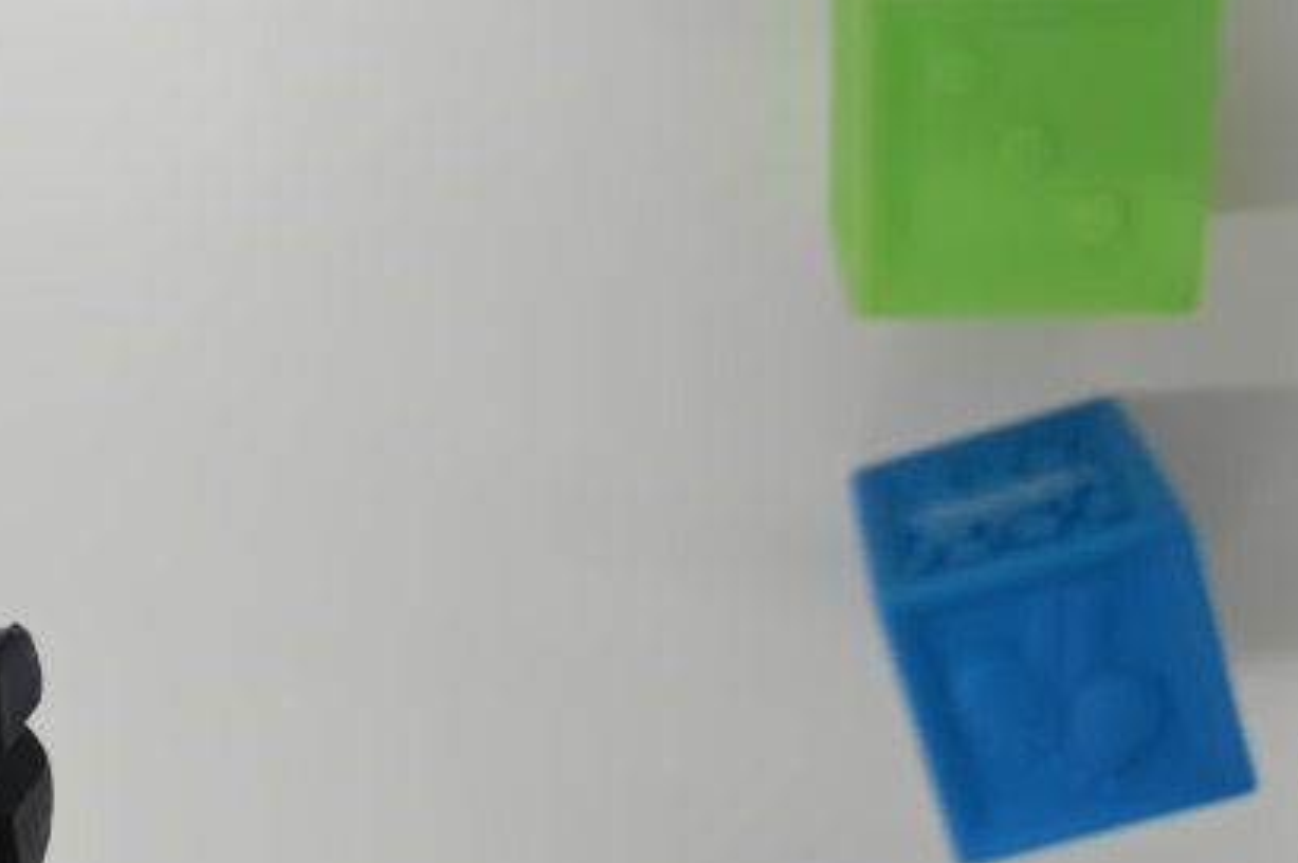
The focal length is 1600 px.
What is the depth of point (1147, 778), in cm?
27.6
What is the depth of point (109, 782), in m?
0.335
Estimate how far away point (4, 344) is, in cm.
31.1
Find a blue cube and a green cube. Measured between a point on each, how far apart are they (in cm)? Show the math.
Blue cube: at (1039, 575), depth ≈ 26.7 cm
Green cube: at (1023, 74), depth ≈ 24.3 cm
Gap in the image plane ≈ 8.1 cm
Depth gap = 26.7 − 24.3 = 2.4 cm
Distance = √(gap in the image plane² + depth gap²) = √(8.1² + 2.4²) = 8.4 cm
